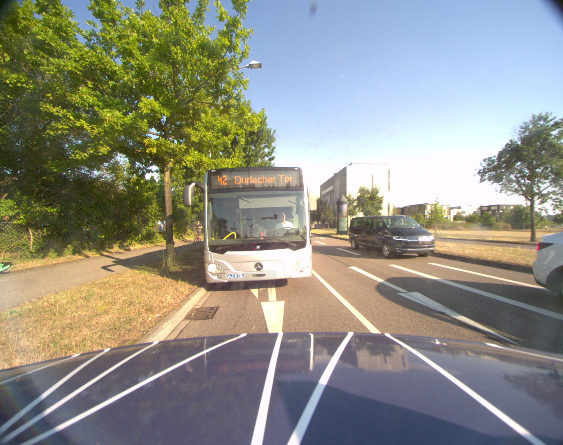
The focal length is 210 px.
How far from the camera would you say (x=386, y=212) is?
78.2 m

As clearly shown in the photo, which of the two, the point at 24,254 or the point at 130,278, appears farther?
the point at 24,254

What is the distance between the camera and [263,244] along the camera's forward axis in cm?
447

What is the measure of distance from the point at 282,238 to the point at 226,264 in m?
1.39

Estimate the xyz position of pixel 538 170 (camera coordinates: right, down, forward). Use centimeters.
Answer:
(2078, -416, 1689)

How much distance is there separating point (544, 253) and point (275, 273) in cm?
499

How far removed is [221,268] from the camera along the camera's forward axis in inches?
177

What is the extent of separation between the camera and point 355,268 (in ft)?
25.4

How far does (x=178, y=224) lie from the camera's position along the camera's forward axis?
18482 millimetres

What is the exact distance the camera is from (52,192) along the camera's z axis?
8980 millimetres

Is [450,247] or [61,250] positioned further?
[450,247]

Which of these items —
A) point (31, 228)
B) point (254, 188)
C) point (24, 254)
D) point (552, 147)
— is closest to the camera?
point (254, 188)

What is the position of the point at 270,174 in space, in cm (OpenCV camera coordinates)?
(-25, -105, 463)

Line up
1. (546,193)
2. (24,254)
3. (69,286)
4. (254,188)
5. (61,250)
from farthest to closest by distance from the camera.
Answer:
(546,193), (61,250), (24,254), (69,286), (254,188)

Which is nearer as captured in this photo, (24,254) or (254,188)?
(254,188)

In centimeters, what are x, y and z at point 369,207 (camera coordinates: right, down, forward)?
(1932, -318, 4524)

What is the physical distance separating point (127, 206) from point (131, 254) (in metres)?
2.81

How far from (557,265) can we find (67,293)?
984 cm

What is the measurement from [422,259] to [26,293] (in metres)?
12.8

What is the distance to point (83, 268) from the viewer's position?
7269 mm

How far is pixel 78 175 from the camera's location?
24.2ft

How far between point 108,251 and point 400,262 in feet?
45.3

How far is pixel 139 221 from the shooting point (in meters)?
13.6
